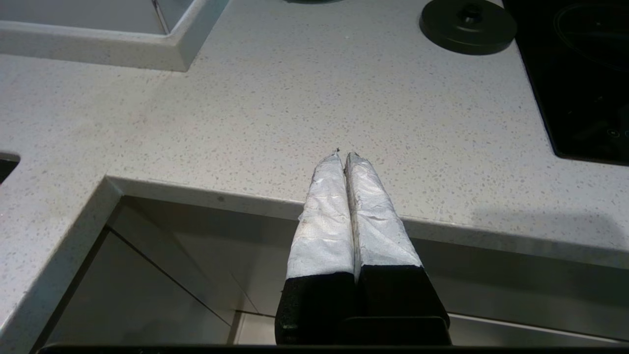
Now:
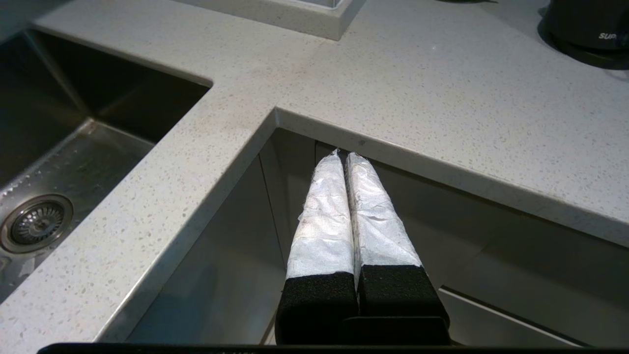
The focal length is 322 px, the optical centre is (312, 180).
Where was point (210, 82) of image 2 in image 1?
[18, 157]
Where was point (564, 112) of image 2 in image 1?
[442, 113]
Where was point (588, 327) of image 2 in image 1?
[519, 312]
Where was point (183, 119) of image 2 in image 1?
out of view
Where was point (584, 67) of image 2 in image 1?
[455, 56]
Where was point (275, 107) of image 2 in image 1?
[105, 176]
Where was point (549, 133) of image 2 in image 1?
[429, 143]
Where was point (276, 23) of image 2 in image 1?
[108, 62]
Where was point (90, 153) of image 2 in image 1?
out of view
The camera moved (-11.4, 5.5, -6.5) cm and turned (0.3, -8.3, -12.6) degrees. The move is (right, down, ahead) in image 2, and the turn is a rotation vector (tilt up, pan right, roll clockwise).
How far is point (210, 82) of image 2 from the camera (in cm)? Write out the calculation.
Match in image 1: (18, 157)
Lens distortion: small
Corrected for the turn = (18, 157) rotated by (-0.3, 8.3, 12.6) degrees = (104, 109)
Shift in x = 104 − 210 = -106 px
Pixels from centre = 104 − 312 = -208 px
Depth = (focal length × move right − pixels from centre × move ahead) / shift = (322 × (-11.4) − (-208) × (-6.5)) / (-106) = (-3670.8 − 1352) / (-106) = -5022.8 / (-106) = 47.4 cm
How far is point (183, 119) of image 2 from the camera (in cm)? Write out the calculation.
Match in image 1: out of view, so can't triangulate
Estimated depth ≈ 42.3 cm
